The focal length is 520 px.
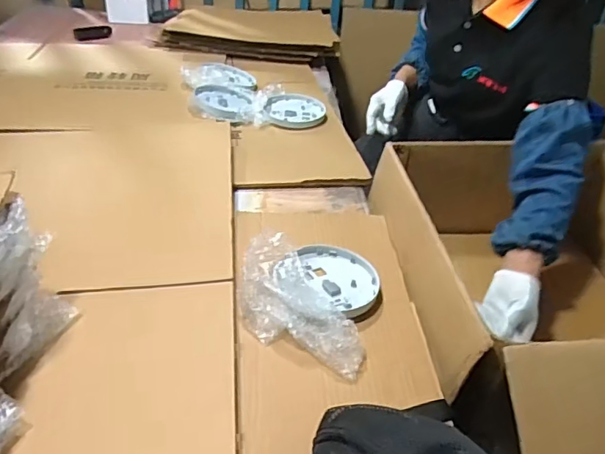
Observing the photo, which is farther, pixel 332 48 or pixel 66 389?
pixel 332 48

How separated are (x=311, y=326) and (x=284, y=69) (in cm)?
90.2

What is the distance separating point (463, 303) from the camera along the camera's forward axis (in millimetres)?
600

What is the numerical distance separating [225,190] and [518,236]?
0.457 m

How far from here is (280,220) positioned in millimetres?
817

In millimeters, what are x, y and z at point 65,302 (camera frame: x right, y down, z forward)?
(-275, 87, 598)

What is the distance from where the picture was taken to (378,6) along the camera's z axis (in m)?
1.777

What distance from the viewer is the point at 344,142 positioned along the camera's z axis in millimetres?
1014

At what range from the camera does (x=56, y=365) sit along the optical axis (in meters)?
0.536

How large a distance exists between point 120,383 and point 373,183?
544mm

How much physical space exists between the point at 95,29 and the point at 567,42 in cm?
122.7

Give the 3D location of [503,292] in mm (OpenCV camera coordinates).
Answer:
(299, 97, 778)

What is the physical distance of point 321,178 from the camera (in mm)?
921

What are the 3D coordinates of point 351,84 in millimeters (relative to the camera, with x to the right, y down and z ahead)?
(178, -523, 1904)

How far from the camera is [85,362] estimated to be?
21.26 inches

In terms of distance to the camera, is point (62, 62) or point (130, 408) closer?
point (130, 408)

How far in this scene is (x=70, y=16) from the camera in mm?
1515

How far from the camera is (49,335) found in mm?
562

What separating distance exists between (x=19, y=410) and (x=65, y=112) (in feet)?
2.230

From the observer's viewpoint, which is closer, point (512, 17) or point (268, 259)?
point (268, 259)

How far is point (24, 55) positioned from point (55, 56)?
0.079 metres

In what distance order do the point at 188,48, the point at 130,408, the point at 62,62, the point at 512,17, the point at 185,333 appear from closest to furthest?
1. the point at 130,408
2. the point at 185,333
3. the point at 512,17
4. the point at 62,62
5. the point at 188,48

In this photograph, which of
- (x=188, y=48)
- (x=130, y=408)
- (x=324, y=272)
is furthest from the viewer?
(x=188, y=48)
